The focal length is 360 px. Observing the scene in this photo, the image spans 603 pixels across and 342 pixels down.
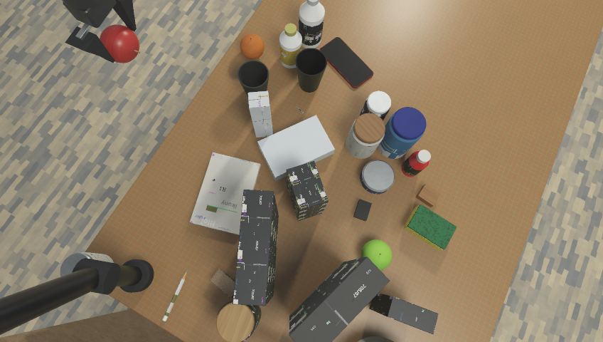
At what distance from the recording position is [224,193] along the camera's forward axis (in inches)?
35.48

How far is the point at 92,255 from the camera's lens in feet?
2.581

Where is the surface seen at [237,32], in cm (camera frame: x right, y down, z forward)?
(-36.1, -77.5, 200.6)

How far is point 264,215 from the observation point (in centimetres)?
62.4

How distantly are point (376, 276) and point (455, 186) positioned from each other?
46.3 cm

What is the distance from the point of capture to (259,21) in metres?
1.064

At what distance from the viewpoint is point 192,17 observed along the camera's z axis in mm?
2025

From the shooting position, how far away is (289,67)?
3.339 feet

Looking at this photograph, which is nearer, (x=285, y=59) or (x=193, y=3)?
(x=285, y=59)

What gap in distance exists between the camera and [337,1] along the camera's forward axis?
42.99 inches

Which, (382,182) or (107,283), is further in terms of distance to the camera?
(382,182)

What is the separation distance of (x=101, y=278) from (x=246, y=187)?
37.6 cm

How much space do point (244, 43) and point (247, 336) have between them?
0.727 metres

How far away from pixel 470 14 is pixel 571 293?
1408mm

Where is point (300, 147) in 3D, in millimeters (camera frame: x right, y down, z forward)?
(-3, -59, 919)

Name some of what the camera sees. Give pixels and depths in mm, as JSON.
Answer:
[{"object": "box", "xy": [296, 147], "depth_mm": 919}, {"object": "sponge", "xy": [430, 227], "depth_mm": 871}, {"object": "block", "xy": [428, 195], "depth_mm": 910}]

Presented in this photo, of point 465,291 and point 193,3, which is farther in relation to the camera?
point 193,3

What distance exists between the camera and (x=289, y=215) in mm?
907
